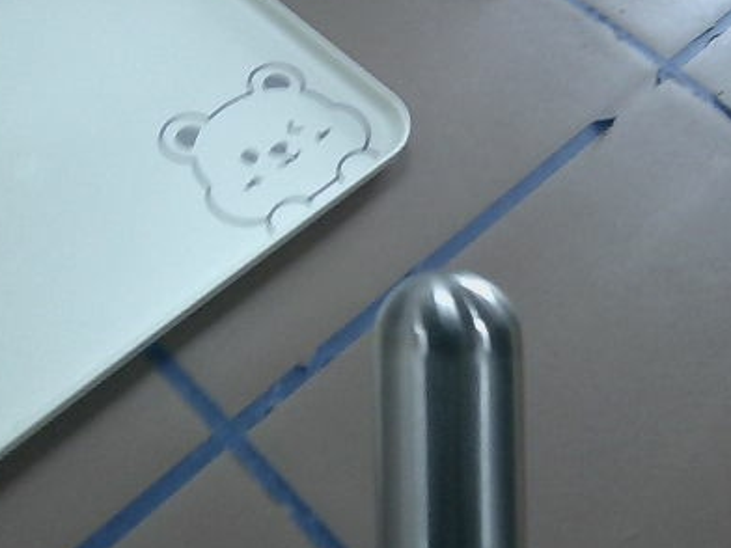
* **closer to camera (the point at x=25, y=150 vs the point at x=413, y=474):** the point at x=413, y=474
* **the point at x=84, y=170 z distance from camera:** 19.0 inches
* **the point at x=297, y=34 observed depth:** 22.2 inches
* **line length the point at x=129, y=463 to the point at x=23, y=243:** 5.3 inches
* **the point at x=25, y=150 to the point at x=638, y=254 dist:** 14.0 inches
